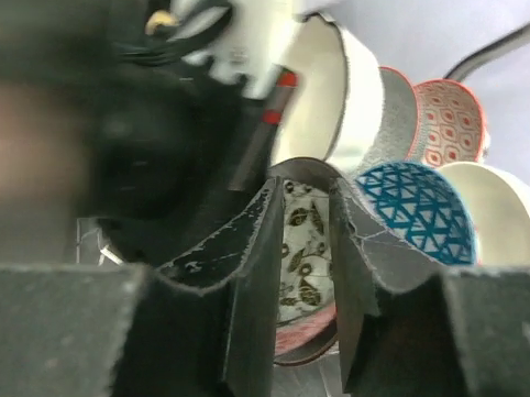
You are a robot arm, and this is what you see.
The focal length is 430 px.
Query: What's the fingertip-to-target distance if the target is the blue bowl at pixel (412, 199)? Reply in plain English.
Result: Straight-line range from the fingertips to the blue bowl at pixel (412, 199): 5.6 in.
